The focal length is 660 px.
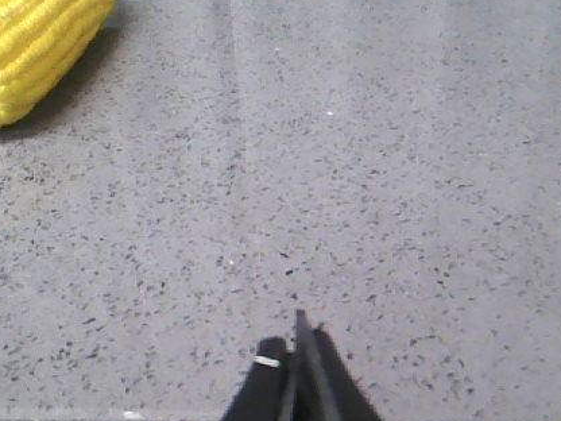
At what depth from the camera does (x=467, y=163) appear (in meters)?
0.261

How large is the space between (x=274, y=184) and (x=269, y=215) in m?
0.021

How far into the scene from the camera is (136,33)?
0.390 metres

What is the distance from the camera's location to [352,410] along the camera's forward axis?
87 mm

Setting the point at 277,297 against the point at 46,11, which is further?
the point at 46,11

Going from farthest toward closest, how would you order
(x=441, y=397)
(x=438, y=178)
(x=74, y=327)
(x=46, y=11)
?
(x=46, y=11)
(x=438, y=178)
(x=74, y=327)
(x=441, y=397)

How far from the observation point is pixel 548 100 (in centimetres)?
30.0

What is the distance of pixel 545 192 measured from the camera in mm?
242

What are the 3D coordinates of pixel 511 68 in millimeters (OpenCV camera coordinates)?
(115, -71, 330)

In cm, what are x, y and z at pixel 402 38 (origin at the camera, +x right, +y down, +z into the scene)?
(6.8, -9.6, 36.8)

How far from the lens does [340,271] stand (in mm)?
212

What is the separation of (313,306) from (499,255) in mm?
64

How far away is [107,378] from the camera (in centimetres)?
18.1

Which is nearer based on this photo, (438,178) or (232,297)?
(232,297)

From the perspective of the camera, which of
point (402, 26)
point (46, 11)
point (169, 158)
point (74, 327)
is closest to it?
point (74, 327)

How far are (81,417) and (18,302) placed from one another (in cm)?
5.2

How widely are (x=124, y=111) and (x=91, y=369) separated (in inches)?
6.13

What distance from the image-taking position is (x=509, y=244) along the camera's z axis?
0.719 feet

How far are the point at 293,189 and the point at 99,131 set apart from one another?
3.91 inches

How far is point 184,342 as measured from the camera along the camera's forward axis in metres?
0.190

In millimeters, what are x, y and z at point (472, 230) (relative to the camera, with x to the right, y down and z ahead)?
(66, 7, 227)

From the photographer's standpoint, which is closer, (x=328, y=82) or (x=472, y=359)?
(x=472, y=359)

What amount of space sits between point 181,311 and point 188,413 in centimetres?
3.7
